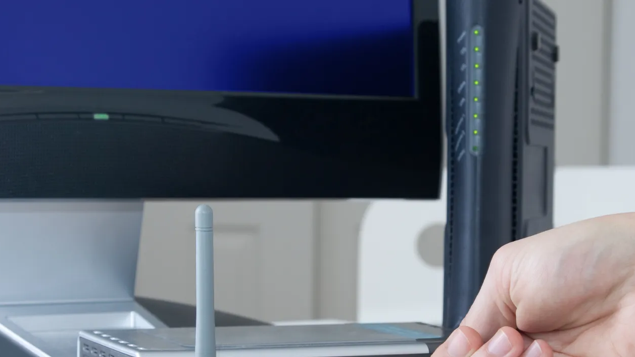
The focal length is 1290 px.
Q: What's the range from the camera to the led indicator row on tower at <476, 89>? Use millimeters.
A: roughly 807 millimeters
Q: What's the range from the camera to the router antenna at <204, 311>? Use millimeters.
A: roughly 623 millimeters
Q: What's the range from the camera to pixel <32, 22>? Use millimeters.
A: roughly 776 millimeters
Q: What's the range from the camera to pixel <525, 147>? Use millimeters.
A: roughly 818 millimeters
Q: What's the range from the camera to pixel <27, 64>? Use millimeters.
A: roughly 777 millimeters
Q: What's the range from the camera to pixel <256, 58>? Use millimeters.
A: roughly 826 millimeters
